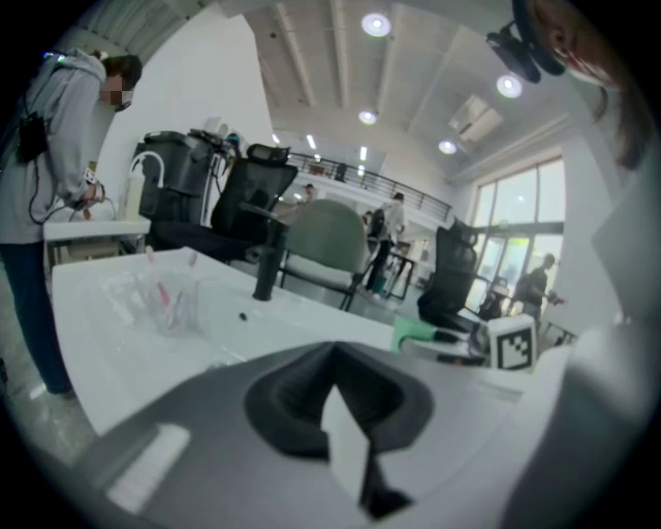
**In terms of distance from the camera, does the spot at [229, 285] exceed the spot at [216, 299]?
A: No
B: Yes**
B

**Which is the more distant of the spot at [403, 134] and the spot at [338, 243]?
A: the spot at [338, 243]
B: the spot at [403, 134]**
B

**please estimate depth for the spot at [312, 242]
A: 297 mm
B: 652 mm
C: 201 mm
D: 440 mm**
B

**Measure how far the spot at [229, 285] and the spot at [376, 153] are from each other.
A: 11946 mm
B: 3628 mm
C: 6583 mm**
C

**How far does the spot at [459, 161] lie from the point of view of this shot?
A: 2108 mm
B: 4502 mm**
B

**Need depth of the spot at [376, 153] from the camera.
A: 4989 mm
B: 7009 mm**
A

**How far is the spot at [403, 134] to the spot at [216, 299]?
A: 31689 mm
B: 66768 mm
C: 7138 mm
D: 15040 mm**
C

